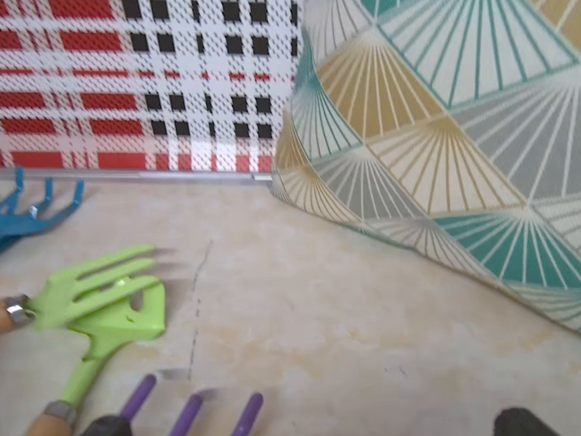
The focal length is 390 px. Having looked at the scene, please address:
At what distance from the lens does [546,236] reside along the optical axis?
25.0 centimetres

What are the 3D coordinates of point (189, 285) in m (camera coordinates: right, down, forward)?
(-0.090, 0.057, 0.355)

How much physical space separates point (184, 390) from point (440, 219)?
224mm

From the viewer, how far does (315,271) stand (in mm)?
369

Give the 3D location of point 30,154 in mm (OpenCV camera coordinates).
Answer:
(-358, -82, 558)

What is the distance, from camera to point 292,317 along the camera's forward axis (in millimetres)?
327

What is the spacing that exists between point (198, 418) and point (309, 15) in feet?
1.021

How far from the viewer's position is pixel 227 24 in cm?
45.1

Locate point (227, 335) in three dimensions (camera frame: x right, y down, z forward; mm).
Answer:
(-50, 87, 314)

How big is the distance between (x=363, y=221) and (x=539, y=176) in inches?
6.40

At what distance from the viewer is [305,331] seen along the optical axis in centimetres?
31.7

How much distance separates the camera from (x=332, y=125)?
33.5 centimetres

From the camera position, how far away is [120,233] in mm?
412

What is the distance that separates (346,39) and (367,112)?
0.173 feet

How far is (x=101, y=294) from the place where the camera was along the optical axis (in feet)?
1.015

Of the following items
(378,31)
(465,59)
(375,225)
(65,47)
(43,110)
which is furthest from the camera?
(43,110)

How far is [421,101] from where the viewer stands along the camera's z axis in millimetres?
264

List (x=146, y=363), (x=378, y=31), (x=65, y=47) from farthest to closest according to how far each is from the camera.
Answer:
(x=65, y=47)
(x=146, y=363)
(x=378, y=31)

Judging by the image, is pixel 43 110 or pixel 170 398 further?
pixel 43 110

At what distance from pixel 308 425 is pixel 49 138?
1.629 ft

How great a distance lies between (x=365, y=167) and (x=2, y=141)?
20.03 inches

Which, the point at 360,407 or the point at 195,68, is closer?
the point at 360,407
